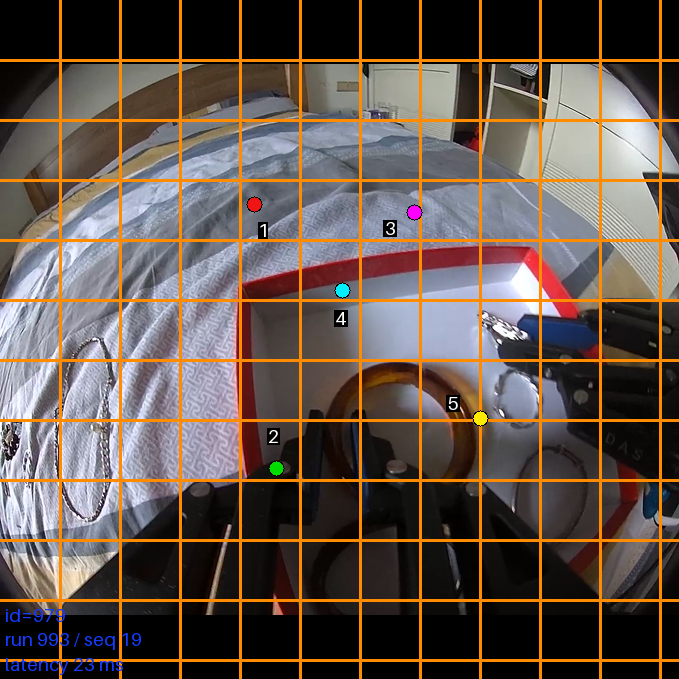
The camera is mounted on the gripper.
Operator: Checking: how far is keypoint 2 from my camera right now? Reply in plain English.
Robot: Roughly 7.6 cm from the viewpoint.
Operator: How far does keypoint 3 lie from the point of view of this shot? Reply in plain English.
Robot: Keypoint 3 sits about 21.5 cm away.
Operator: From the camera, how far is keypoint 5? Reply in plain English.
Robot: 12.6 cm, roughly.
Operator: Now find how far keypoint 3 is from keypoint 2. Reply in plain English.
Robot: Roughly 23.8 cm in a straight line.
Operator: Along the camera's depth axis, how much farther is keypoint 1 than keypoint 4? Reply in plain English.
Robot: 9.4 cm, approximately.
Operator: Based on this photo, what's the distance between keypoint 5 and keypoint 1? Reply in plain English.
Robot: approx 28.5 cm
